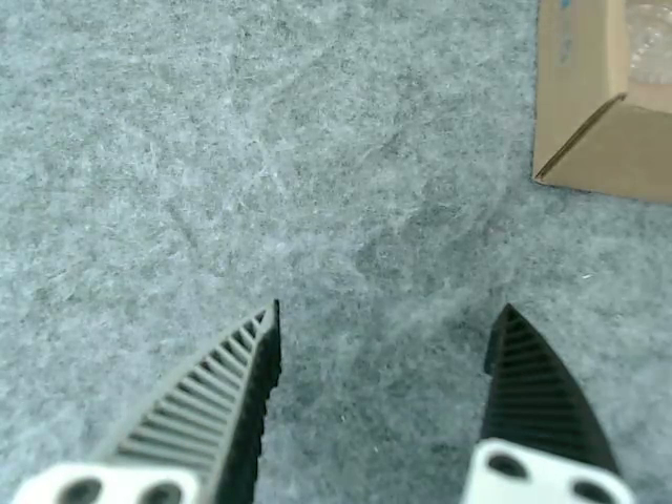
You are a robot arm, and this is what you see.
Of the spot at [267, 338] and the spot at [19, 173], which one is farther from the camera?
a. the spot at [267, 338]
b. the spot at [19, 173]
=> b
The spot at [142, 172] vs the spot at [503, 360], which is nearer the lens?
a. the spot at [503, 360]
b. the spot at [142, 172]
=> a
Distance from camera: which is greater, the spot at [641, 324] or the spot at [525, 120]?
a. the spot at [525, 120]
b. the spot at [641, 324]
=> a
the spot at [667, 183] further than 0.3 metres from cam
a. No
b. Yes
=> a
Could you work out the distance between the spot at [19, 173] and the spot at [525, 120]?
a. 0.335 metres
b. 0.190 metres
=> b
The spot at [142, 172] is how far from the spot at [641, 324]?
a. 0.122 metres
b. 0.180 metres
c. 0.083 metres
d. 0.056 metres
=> b
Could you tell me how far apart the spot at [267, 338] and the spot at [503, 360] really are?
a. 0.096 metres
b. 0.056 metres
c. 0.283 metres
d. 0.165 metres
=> b
